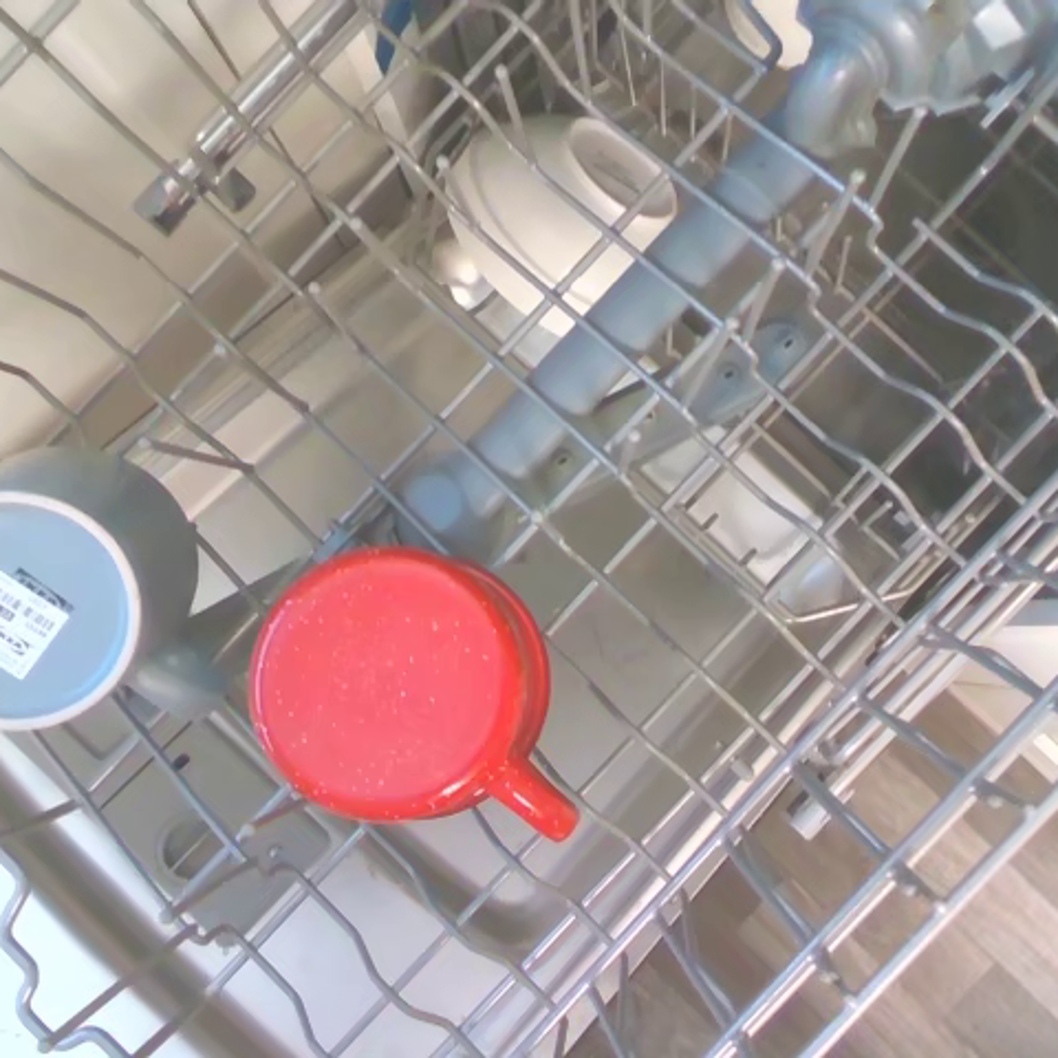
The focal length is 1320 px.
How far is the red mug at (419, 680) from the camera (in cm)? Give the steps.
Physical size ≈ 7.5 cm
Opposite edges: (406, 820), (432, 554)
Size in the image = √((432 - 406)² + (820 - 554)²) = 267 px
Depth = focal length × physical size / size in the image = 1320 × 7.5 / 267 = 37.1 cm
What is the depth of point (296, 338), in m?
0.832
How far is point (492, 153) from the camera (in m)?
0.723
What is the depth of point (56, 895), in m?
0.671
